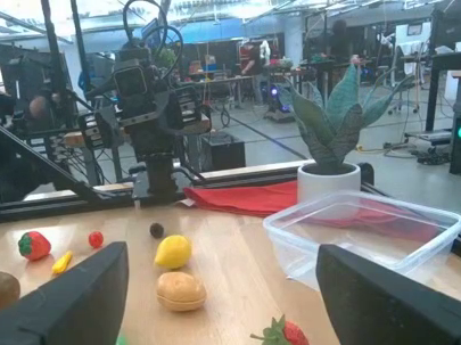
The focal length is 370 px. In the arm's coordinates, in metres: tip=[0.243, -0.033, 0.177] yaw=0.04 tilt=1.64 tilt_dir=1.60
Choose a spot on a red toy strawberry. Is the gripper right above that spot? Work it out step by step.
Red toy strawberry: pixel (286, 343)
Spot straight below the gripper: below the picture
Error right in the picture ≈ 0.054 m
Error up in the picture ≈ 0.170 m
Picture right, in the arm's axes = (cos(yaw), sin(yaw)) = (cos(0.04), sin(0.04)) = (0.999, 0.040)
Picture up, in the arm's axes = (-sin(yaw), cos(yaw)) = (-0.040, 0.999)
Move = error right × picture right + error up × picture up = 0.054 × (0.999, 0.040) + 0.170 × (-0.040, 0.999) = (0.047, 0.172) m
Target = tip + move = (0.243, -0.033) + (0.047, 0.172) = (0.290, 0.139) m
Length of the move = √(0.047² + 0.172²) = 0.178 m
Lined up (within 0.02 m)? 0.178 ≥ 0.02, so no
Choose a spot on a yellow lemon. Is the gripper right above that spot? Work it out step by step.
Yellow lemon: pixel (174, 248)
Spot straight below the gripper: below the picture
Error right in the picture ≈ -0.048 m
Error up in the picture ≈ 0.350 m
Picture right, in the arm's axes = (cos(yaw), sin(yaw)) = (cos(0.04), sin(0.04)) = (0.999, 0.040)
Picture up, in the arm's axes = (-sin(yaw), cos(yaw)) = (-0.040, 0.999)
Move = error right × picture right + error up × picture up = -0.048 × (0.999, 0.040) + 0.350 × (-0.040, 0.999) = (-0.062, 0.348) m
Target = tip + move = (0.243, -0.033) + (-0.062, 0.348) = (0.181, 0.315) m
Length of the move = √((-0.062)² + 0.348²) = 0.353 m
Lined up (within 0.02 m)? 0.353 ≥ 0.02, so no
